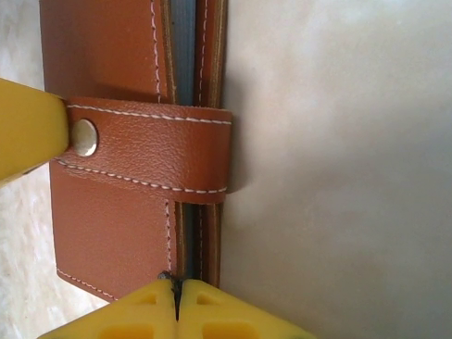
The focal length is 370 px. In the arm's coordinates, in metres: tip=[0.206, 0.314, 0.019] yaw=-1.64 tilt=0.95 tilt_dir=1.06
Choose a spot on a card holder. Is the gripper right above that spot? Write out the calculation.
Card holder: pixel (159, 158)
Where the gripper would land: (211, 288)
Error right in the image ≈ 0.001 m
Error up in the image ≈ 0.037 m
Image right, in the arm's axes = (cos(yaw), sin(yaw)) = (cos(-1.64), sin(-1.64)) = (-0.069, -0.998)
Image up, in the arm's axes = (-sin(yaw), cos(yaw)) = (0.998, -0.069)
Move = error right × image right + error up × image up = 0.001 × (-0.069, -0.998) + 0.037 × (0.998, -0.069) = (0.037, -0.004) m
Target = tip + move = (0.206, 0.314) + (0.037, -0.004) = (0.243, 0.310) m
Length of the move = √(0.037² + (-0.004)²) = 0.037 m
Lined up (within 0.02 m)? 0.037 ≥ 0.02, so no
